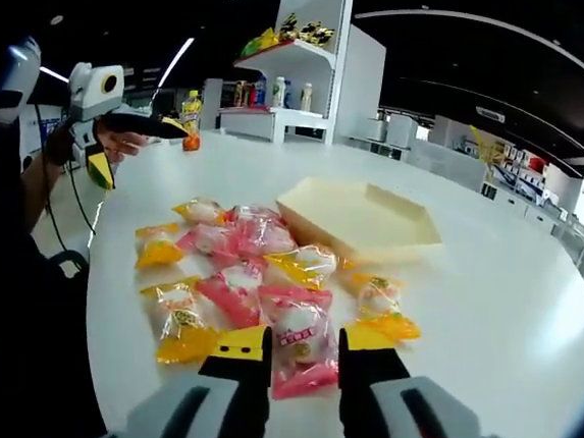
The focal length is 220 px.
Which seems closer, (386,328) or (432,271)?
(386,328)

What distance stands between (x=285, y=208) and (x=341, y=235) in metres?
0.070

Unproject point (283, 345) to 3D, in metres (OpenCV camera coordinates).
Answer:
(-0.005, 0.071, 0.105)

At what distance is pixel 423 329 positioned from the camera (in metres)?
0.128

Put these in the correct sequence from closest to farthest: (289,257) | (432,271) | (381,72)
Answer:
(289,257) → (432,271) → (381,72)

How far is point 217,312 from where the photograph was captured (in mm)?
125

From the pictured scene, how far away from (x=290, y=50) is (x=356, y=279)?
3.702ft

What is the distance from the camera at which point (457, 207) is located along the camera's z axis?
43.2 centimetres

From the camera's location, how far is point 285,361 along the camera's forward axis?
0.102m

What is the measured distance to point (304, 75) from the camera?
3.484 ft

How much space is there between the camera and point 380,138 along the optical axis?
2388 mm

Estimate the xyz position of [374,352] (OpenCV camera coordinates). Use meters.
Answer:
(0.034, 0.057, 0.073)

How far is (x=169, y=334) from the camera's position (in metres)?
0.097

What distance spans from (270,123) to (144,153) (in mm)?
572

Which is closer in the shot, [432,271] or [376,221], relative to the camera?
[432,271]

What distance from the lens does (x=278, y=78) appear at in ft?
2.990

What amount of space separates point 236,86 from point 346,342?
5.209ft

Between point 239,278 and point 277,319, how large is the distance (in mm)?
40

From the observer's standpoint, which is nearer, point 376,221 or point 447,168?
point 376,221

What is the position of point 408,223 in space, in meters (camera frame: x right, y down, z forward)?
(0.169, 0.006, 0.282)

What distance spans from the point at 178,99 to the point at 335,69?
19.891 ft

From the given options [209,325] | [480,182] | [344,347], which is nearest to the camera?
[344,347]

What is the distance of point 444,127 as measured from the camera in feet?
14.449
